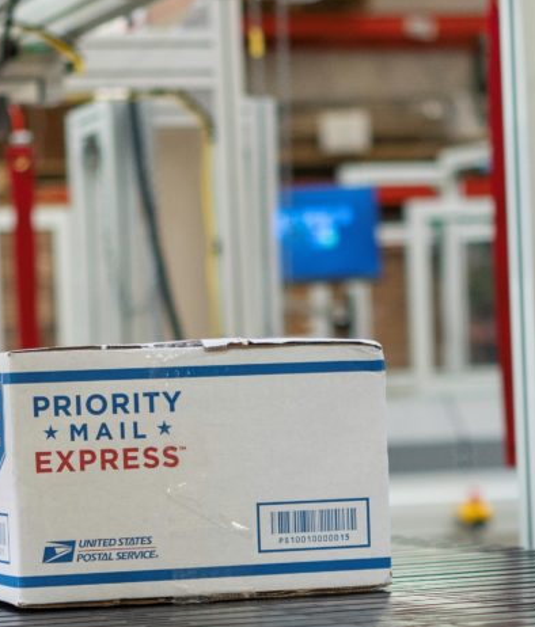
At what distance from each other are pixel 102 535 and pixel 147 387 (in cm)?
13

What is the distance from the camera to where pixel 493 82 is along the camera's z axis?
9.74ft

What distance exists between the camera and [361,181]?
991 centimetres

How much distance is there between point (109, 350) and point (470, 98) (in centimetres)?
1079

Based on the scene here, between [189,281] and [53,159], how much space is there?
5.56 meters

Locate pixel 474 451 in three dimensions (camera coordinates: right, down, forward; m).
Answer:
(0.75, 0.50, 7.18)

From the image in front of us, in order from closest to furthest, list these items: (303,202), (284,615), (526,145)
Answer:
(284,615), (526,145), (303,202)

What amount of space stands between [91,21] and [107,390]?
127 inches

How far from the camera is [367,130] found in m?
12.2

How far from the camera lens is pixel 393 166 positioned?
11.9 metres

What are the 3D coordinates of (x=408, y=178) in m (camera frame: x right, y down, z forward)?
(0.67, -0.64, 9.31)

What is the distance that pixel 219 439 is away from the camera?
176cm

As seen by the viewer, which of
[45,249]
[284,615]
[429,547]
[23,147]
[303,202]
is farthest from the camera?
[45,249]

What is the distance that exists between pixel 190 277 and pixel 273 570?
4623mm

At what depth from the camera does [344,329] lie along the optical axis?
801 centimetres

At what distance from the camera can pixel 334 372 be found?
177 centimetres

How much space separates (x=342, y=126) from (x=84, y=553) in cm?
1045

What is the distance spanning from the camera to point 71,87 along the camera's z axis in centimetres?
591

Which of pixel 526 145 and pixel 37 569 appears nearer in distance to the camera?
pixel 37 569

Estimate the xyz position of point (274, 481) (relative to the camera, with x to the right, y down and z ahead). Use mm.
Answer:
(7, 149, 1762)

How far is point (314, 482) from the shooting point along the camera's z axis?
1767 millimetres

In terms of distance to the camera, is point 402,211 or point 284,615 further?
point 402,211

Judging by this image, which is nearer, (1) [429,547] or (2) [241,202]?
(1) [429,547]
